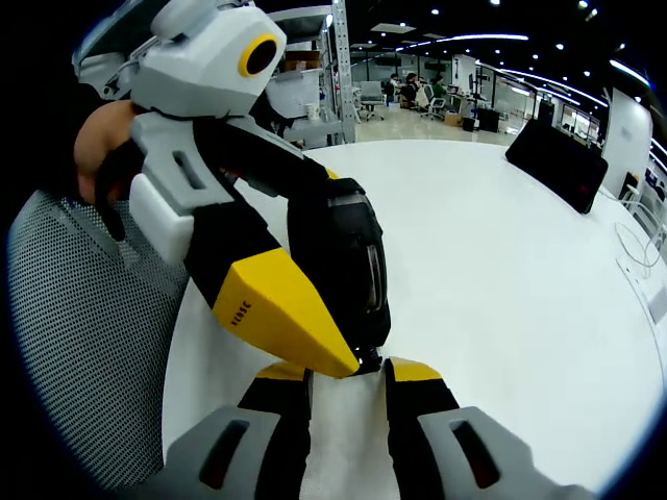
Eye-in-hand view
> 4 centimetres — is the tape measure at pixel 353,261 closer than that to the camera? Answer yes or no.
No.
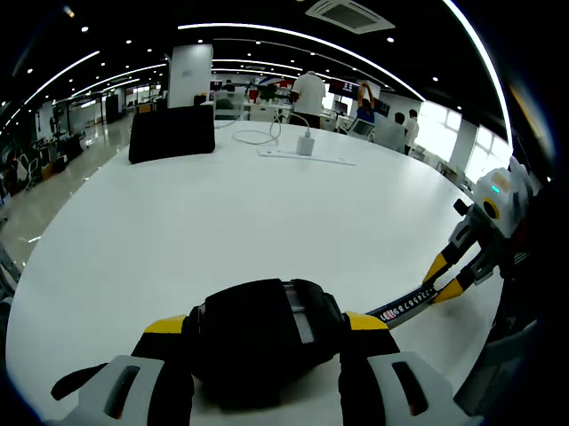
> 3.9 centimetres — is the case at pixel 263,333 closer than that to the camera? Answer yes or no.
No.
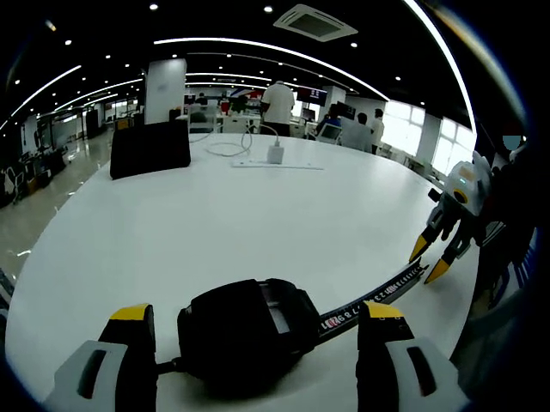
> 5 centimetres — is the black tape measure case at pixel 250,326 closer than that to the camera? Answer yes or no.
No.
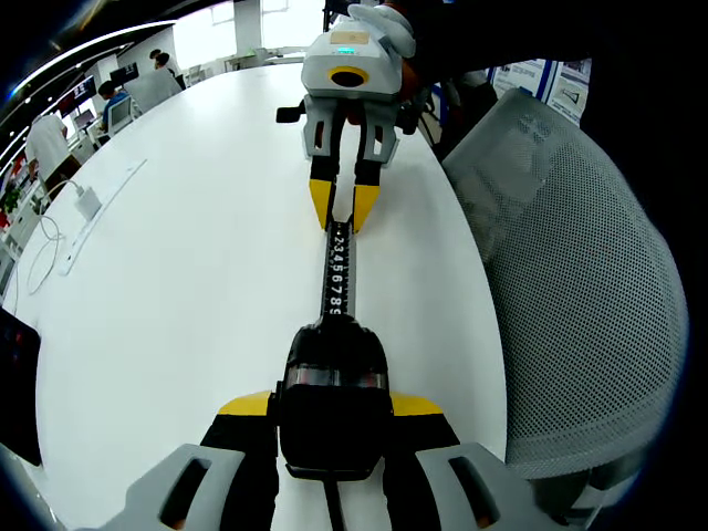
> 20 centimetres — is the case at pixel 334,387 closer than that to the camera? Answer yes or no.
Yes.
